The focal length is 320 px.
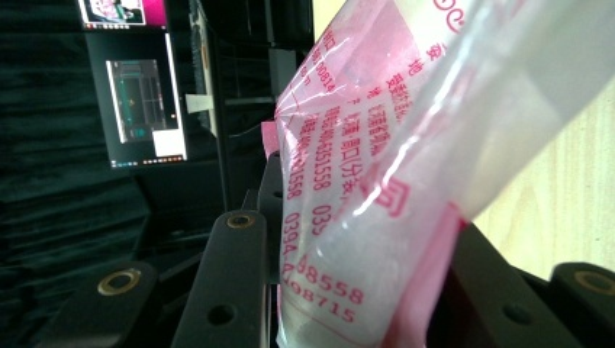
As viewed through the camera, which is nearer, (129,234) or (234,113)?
(234,113)

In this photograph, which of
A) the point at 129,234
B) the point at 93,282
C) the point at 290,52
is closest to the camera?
the point at 93,282

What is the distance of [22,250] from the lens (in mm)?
2419

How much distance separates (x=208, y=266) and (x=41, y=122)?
2.97 metres

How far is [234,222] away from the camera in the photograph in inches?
3.12

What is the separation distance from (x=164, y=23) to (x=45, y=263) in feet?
6.87

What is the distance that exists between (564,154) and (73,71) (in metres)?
2.88

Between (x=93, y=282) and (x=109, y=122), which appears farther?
(x=109, y=122)

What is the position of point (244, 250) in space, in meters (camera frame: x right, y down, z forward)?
(-0.014, 0.016, 0.068)

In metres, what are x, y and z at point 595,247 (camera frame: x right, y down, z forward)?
(0.164, 0.042, 0.178)

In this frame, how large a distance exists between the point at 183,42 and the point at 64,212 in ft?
5.40

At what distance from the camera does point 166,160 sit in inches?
80.27

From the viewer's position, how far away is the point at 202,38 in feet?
4.54

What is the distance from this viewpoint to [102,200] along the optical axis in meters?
2.48

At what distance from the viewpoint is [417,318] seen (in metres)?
0.06

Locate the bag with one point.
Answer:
(377, 189)

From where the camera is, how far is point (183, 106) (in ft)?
6.56

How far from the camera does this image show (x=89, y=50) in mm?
1829
